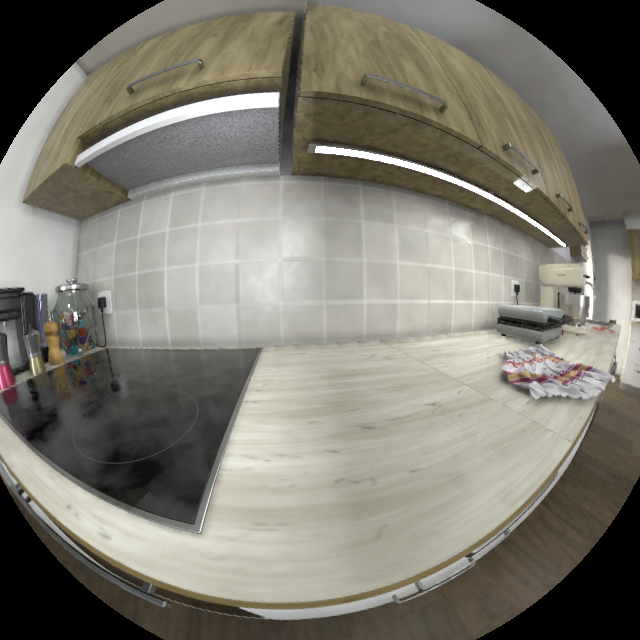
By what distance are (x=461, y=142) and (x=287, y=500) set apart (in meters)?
0.696

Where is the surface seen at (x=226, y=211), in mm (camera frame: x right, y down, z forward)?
(-281, -326, 545)

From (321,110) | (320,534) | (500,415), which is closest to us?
(320,534)

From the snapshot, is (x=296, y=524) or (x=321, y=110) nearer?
(x=296, y=524)

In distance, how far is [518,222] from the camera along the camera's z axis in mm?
650

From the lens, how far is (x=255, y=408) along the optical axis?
26.6cm

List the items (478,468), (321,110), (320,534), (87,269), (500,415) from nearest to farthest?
1. (320,534)
2. (478,468)
3. (500,415)
4. (321,110)
5. (87,269)

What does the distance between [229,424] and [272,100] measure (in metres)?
0.538

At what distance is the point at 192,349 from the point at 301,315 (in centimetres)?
33.9

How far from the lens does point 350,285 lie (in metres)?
0.631

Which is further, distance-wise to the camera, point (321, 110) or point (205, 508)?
point (321, 110)

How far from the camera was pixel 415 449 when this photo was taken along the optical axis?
0.172m

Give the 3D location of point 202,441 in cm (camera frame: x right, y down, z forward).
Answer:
(-12.3, 12.7, 17.6)

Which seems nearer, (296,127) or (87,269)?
(296,127)

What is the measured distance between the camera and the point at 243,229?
1.842ft

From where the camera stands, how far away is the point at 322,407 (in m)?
0.273

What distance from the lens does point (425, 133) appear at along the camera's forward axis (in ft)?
1.029

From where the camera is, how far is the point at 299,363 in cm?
46.1

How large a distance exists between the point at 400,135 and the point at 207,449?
0.655 m

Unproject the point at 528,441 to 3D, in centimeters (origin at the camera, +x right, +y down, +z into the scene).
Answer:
(22.8, 13.3, 12.6)

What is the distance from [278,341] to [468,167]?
77.5cm

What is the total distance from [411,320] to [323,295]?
1.025 ft

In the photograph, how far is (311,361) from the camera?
18.67 inches
